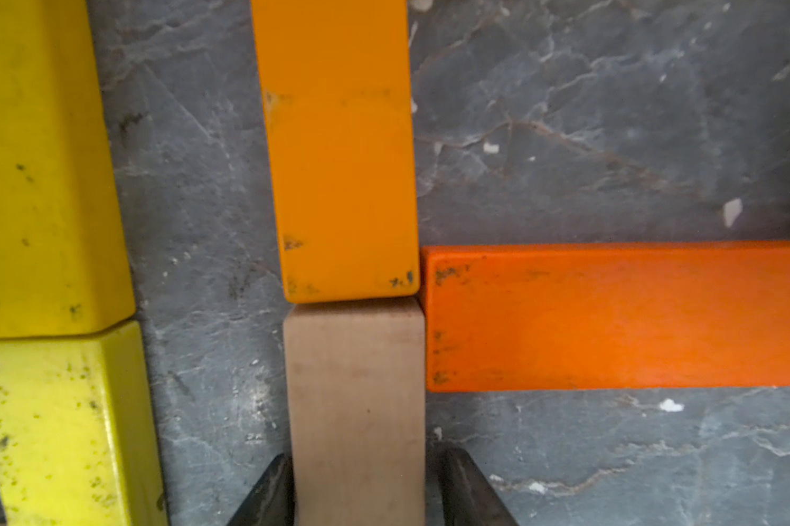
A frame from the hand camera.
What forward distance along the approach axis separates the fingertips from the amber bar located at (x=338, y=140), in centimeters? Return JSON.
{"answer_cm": 0.9}

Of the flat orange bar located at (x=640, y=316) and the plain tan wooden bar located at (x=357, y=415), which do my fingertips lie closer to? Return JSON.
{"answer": "plain tan wooden bar"}

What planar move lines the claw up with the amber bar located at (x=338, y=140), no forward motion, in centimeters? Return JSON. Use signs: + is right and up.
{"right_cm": -0.6, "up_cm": 8.0}

